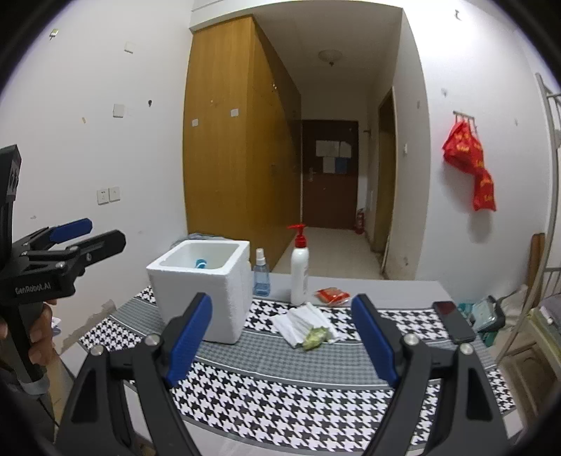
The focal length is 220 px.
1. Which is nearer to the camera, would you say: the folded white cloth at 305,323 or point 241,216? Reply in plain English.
It looks like the folded white cloth at 305,323 is nearer.
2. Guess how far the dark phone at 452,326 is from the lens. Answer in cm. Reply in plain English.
Estimated at 34.8 cm.
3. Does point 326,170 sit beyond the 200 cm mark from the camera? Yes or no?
Yes.
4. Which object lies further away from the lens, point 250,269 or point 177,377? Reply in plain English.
Looks like point 250,269.
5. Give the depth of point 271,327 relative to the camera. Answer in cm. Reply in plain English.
Looks like 44.0 cm.
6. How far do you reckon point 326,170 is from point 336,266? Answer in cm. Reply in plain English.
approx 199.2 cm
